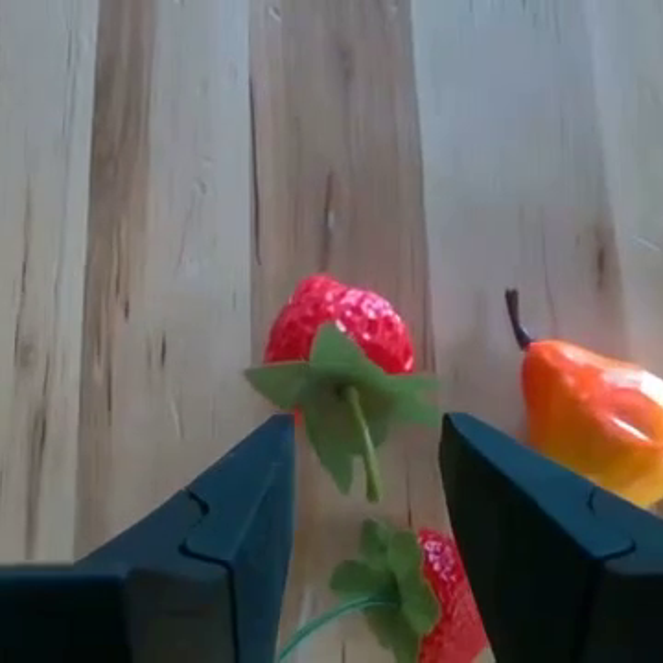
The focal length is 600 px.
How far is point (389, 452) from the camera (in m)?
0.136
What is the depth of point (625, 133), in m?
0.145
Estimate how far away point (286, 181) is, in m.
0.152
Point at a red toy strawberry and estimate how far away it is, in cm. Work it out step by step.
Location: (336, 376)
Opposite edges: (304, 420), (408, 333)
Size in the image = √((408 - 304)² + (420 - 333)²) = 136 px
Actual size ≈ 2.7 cm
Depth = focal length · actual size / size in the image = 600 · 2.7 / 136 = 11.9 cm
